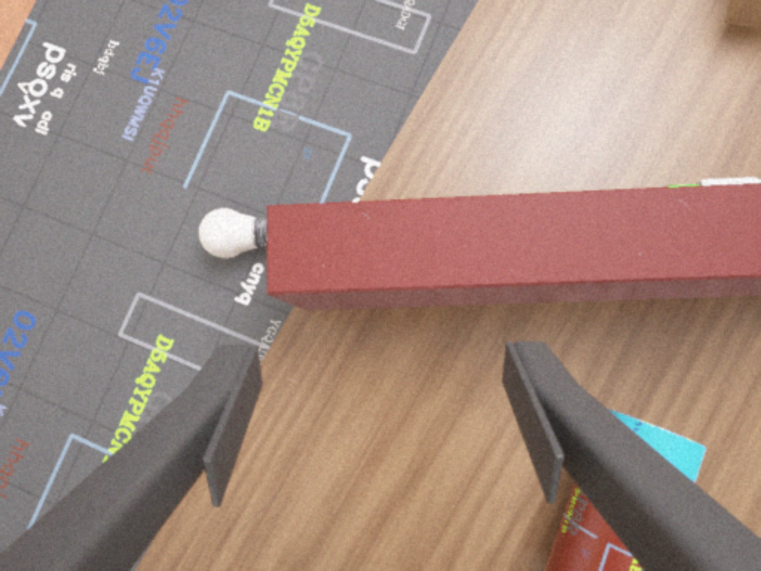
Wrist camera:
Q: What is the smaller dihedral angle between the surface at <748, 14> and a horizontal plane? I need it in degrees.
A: 90
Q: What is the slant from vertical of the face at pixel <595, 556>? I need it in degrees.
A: 54
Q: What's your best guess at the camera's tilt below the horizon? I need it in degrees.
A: 81
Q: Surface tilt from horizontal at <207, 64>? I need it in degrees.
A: 0
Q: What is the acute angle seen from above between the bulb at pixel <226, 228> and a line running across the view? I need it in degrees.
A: 0
